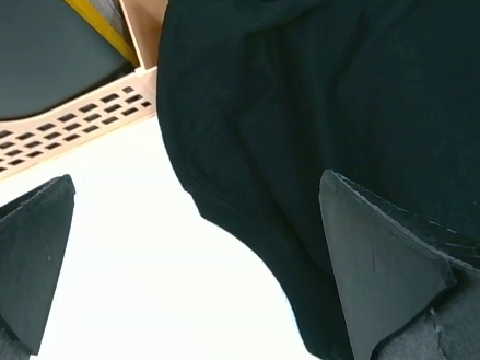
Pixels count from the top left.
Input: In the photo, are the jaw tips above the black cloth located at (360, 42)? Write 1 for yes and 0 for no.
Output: 0
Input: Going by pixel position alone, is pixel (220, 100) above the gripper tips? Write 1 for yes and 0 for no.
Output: 1
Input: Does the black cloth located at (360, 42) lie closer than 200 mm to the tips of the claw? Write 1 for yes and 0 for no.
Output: 0
